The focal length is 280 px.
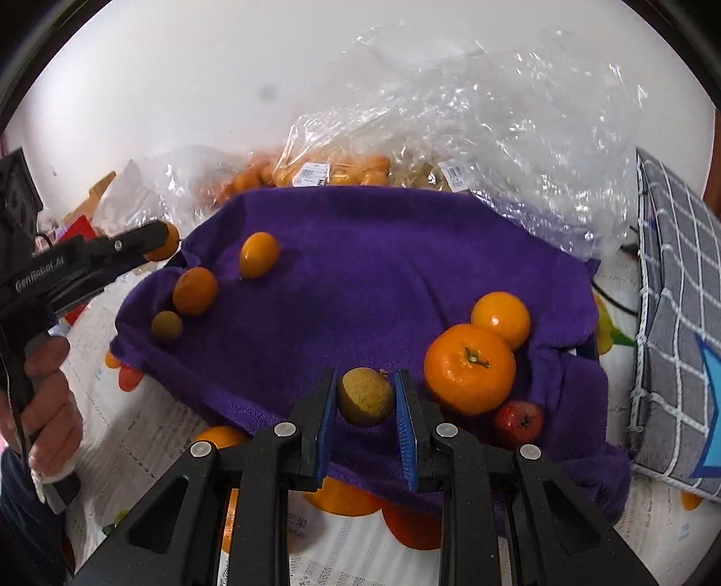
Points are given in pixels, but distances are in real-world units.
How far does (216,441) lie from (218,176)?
36.0 centimetres

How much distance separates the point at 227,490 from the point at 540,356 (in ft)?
0.508

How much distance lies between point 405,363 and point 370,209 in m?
0.150

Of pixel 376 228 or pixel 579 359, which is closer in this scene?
pixel 579 359

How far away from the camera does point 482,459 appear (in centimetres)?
6.3

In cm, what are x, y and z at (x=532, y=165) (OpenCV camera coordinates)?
(14.5, -12.3, 18.6)

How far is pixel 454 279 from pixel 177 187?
1.160 feet

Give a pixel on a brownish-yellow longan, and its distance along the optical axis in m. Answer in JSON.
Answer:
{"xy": [364, 397], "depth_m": 0.107}

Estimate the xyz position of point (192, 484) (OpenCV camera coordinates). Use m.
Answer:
(-0.044, 0.045, 0.050)

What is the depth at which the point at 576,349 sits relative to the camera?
4.63 inches

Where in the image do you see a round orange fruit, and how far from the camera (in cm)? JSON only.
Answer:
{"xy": [503, 318], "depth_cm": 12.9}

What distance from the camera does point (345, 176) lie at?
11.11 inches

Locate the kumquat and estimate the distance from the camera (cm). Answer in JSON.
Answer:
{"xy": [169, 239], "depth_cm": 14.5}

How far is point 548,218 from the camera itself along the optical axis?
16.5 cm

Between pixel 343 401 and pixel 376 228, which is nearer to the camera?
pixel 343 401

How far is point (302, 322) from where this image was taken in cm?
18.1

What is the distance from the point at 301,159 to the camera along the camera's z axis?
0.330 m

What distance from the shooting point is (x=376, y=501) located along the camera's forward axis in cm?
10.7

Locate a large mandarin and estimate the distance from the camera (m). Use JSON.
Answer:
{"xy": [469, 368], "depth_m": 0.104}

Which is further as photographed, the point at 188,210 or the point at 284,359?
the point at 188,210

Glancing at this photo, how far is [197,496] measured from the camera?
0.047 m

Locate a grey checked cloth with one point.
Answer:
(676, 293)

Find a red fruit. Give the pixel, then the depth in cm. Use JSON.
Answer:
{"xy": [518, 422], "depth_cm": 10.0}
